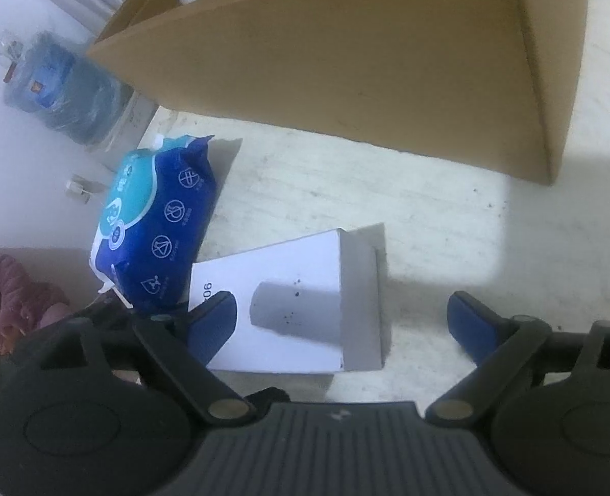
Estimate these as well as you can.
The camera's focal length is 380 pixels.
### What's the z-distance of the counter seen at column 589, row 212 from the camera? Answer in a sentence.
The camera sees the counter seen at column 589, row 212 at a depth of 5.4 inches.

### What's the front-to-back distance from the white box seen at column 294, row 309 to pixel column 140, row 20, relative to the camera? Answer in a sentence.
The distance from the camera to pixel column 140, row 20 exceeds that to the white box seen at column 294, row 309 by 6.0 inches.

### What's the camera depth reading for pixel column 580, row 207? Answer in a sentence.
From where the picture was taken, pixel column 580, row 207 is about 5.6 inches away.

### how far away is pixel column 503, row 89 from the camera in this shot
Answer in a sentence.
The distance between the camera and pixel column 503, row 89 comes out to 4.0 inches.

